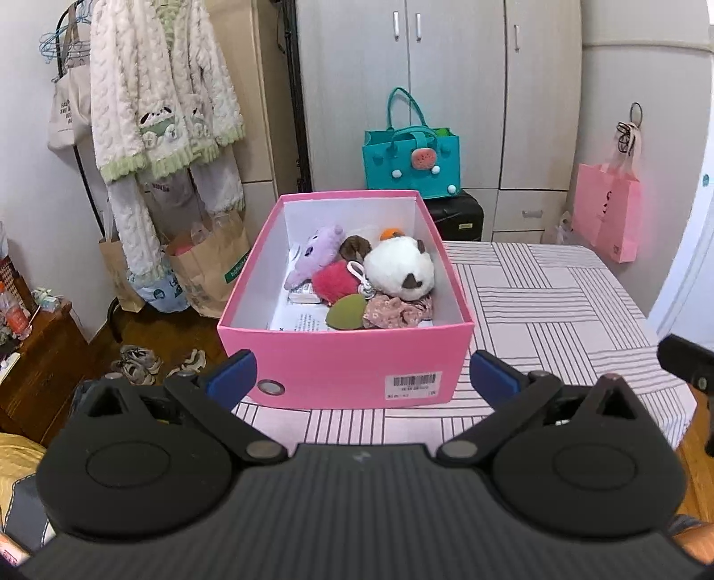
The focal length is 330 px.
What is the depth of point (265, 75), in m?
1.048
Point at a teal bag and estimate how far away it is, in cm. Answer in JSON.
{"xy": [411, 163], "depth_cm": 95.8}
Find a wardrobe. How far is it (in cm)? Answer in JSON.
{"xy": [446, 89], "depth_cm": 97.8}
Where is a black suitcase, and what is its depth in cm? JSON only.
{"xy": [458, 217], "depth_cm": 100.5}
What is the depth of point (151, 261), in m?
0.847
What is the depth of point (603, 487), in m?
0.039
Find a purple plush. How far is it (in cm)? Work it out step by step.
Position in the image: (315, 259)
Endpoints: (283, 287), (342, 228)
Size in the image = √((342 - 283)² + (287 - 228)²) = 83 px
True size ≈ 10.6 cm
Depth = focal length × true size / size in the image = 330 × 10.6 / 83 = 42.1 cm
